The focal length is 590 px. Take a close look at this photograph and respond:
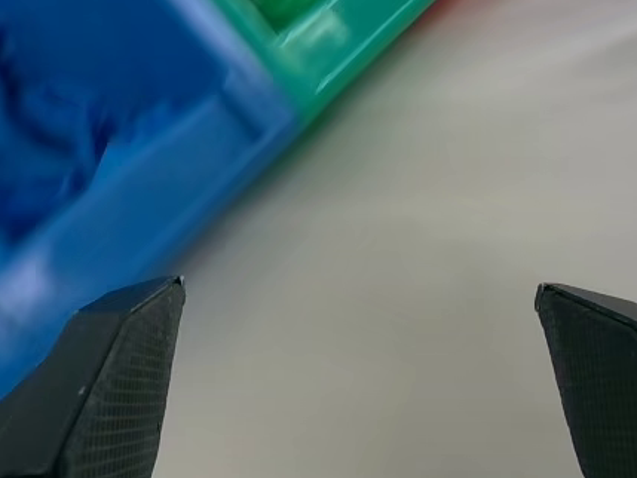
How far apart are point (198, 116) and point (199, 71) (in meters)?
0.02

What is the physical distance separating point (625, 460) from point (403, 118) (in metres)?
0.17

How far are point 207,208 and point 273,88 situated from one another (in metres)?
0.05

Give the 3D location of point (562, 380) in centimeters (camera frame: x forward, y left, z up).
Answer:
(9.1, -3.9, -2.3)

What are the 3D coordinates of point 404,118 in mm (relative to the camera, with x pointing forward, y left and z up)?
(230, -34, 47)

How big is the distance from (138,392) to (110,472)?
0.47 inches

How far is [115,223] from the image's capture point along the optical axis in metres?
0.15

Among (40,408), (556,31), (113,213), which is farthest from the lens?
(556,31)

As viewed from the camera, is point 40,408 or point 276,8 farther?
point 276,8

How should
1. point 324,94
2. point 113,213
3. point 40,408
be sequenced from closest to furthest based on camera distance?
point 40,408 < point 113,213 < point 324,94

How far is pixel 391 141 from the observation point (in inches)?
8.67

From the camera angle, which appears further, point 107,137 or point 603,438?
point 107,137

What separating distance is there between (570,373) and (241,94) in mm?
131

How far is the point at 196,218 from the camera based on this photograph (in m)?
0.17

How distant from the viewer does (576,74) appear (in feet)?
0.77

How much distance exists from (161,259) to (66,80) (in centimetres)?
12.1

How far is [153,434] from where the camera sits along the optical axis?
0.08 metres

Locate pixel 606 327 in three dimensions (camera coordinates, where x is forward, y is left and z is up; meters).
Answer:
(0.079, -0.039, -0.012)

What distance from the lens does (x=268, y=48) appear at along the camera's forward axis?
0.19 m

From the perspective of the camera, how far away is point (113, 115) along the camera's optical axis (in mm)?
225

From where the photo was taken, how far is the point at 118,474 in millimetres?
68

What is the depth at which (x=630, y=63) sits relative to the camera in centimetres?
23.5

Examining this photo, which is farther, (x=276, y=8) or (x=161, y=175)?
(x=276, y=8)
